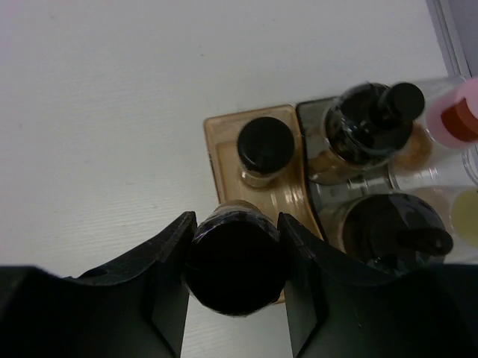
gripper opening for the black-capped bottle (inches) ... 1.5
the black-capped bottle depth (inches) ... 4.2
